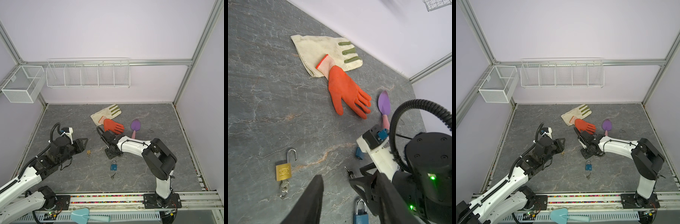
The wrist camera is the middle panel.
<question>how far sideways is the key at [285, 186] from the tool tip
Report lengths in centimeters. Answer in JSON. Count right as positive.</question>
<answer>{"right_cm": -11.1}</answer>
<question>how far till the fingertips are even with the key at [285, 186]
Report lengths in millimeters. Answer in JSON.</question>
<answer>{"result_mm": 84}</answer>
